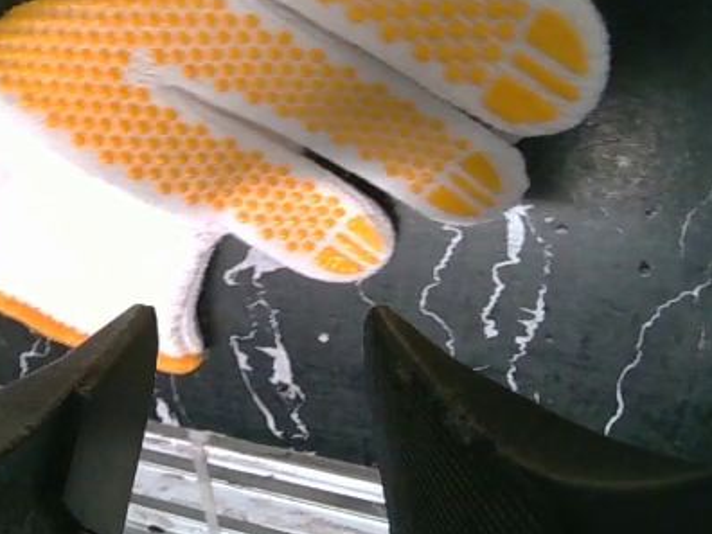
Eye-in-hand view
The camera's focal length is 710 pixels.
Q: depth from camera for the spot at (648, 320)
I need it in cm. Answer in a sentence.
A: From the lens, the spot at (648, 320) is about 18 cm away.
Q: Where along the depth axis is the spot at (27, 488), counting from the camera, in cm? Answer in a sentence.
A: From the lens, the spot at (27, 488) is about 7 cm away.
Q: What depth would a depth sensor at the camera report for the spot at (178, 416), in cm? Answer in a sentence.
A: In this image, the depth of the spot at (178, 416) is roughly 25 cm.
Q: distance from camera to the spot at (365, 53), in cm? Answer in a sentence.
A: The distance between the camera and the spot at (365, 53) comes out to 14 cm.
